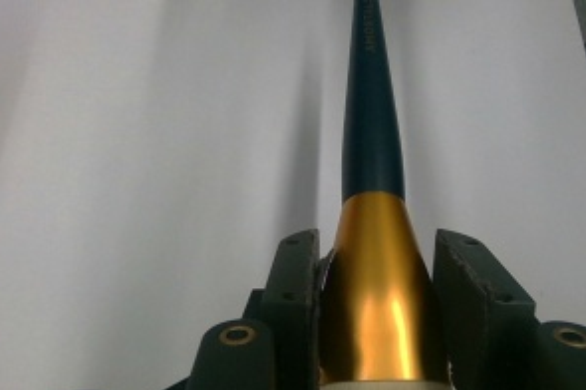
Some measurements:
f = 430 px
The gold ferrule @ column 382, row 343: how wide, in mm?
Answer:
21 mm
